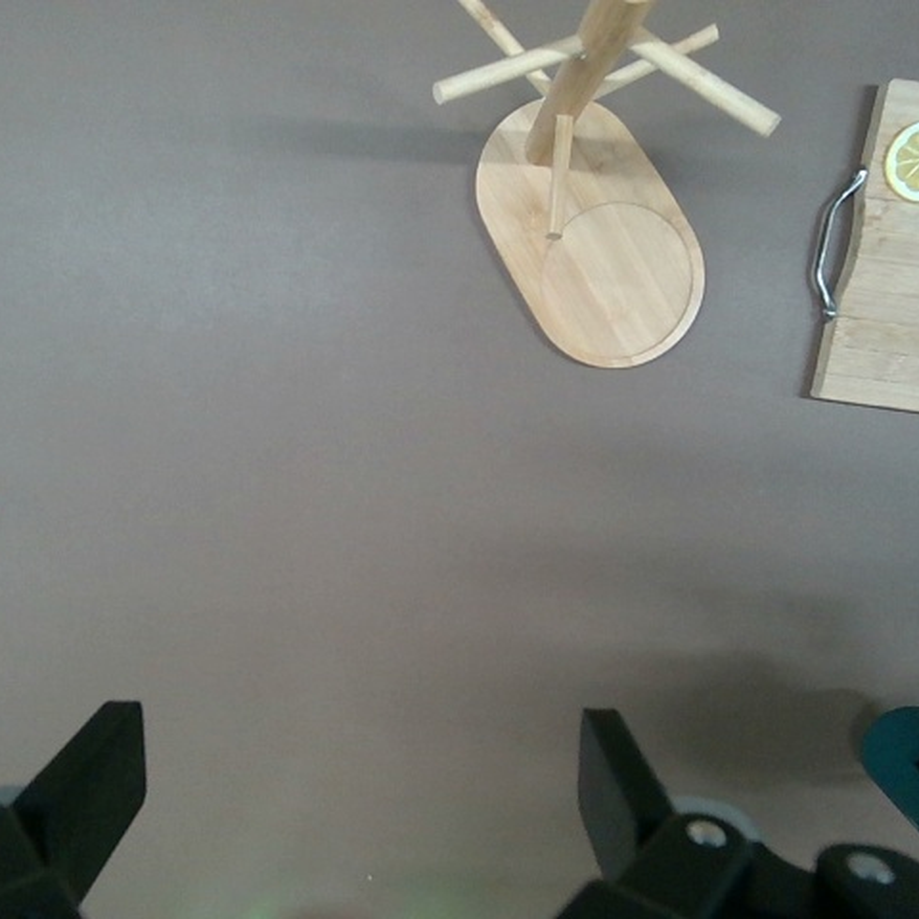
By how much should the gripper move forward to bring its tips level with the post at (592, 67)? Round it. Around 9 in.
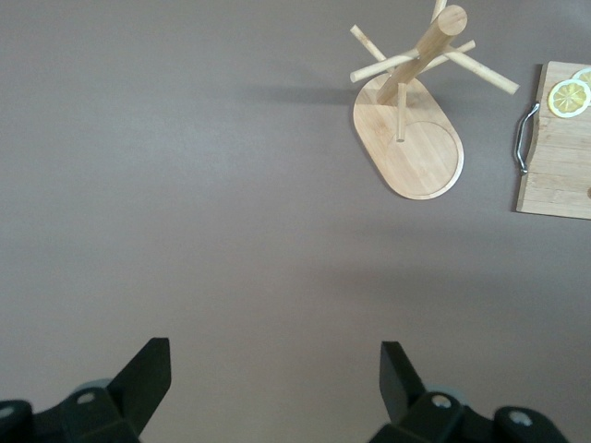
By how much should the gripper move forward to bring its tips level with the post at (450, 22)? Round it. Around 6 in.
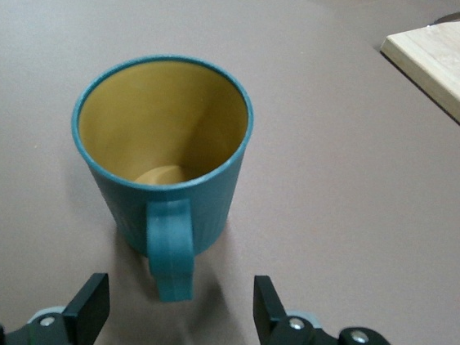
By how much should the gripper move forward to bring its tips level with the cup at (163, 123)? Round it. Around 2 in.
